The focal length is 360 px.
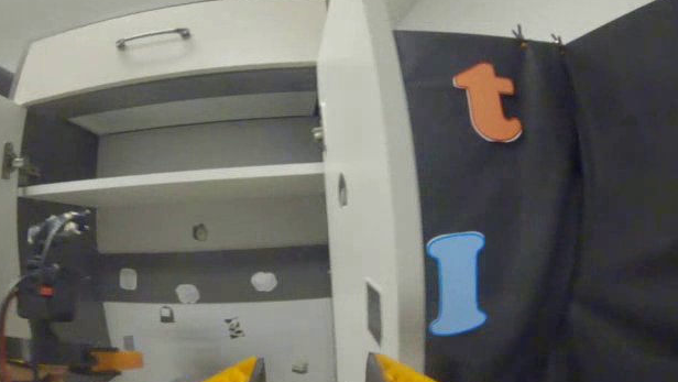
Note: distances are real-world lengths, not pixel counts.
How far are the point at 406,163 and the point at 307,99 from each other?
0.454 meters

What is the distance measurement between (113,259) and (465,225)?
2.578 ft

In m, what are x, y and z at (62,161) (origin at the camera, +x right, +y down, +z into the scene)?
(-0.511, -0.074, 0.510)

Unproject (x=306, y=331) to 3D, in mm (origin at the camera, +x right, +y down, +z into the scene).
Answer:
(-61, 316, 648)

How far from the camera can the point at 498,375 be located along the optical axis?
69.0 centimetres

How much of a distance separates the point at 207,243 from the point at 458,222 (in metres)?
0.556

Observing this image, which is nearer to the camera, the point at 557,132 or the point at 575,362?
the point at 575,362

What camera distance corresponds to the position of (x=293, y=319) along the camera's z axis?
2.134 ft

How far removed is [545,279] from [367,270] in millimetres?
698

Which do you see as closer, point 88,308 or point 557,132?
point 88,308

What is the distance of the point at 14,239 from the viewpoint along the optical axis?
0.374 m

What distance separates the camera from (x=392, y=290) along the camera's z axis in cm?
16.8

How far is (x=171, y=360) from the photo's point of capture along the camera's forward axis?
0.597m

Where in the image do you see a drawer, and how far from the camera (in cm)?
(178, 56), 43.0 cm

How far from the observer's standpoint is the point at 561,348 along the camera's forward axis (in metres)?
0.669

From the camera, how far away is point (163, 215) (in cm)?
65.1

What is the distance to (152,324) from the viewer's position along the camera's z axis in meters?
0.607

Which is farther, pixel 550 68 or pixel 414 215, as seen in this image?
pixel 550 68
